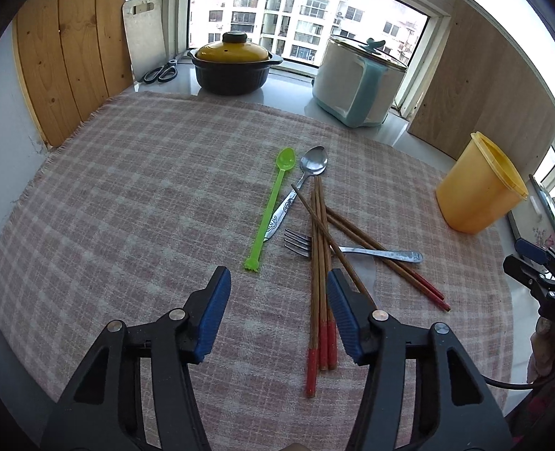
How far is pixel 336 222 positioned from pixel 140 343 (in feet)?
0.735

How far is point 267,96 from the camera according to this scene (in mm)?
388

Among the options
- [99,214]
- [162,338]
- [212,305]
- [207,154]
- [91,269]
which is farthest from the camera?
[207,154]

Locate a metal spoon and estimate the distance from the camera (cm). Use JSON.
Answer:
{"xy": [313, 162], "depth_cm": 28.2}

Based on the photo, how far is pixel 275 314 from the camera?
0.187 metres

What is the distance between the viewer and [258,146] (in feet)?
0.972

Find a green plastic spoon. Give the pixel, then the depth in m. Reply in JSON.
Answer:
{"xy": [271, 209], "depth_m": 0.239}

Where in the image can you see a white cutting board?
(145, 33)

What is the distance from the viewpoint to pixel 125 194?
8.67 inches

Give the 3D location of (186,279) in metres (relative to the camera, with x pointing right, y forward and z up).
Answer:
(-0.084, 0.189, -0.051)

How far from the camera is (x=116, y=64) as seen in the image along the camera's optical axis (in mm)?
285

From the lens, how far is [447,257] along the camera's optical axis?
25.2 centimetres

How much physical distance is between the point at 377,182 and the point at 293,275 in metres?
0.197

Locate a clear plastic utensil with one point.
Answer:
(365, 268)

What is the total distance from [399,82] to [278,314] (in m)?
0.423

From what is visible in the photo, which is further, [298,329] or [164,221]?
[164,221]

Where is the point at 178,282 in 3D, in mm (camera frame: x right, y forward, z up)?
(-91, 185, -54)

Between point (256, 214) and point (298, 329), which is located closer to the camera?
point (298, 329)

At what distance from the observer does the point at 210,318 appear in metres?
0.083

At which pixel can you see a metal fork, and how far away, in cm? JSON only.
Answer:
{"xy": [351, 248], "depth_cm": 22.6}

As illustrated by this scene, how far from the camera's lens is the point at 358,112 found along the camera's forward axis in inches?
12.17

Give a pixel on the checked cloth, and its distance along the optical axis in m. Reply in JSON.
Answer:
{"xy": [132, 205], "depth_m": 0.216}

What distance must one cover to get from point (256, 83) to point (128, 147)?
0.873 feet
